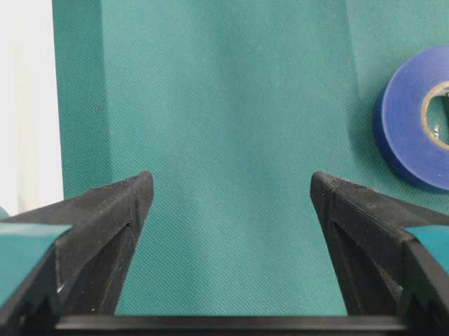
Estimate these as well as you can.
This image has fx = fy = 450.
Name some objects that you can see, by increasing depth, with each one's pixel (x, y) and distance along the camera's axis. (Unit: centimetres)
1. blue tape roll: [403, 138], 21.9 cm
2. white rectangular object: [31, 178], 24.5 cm

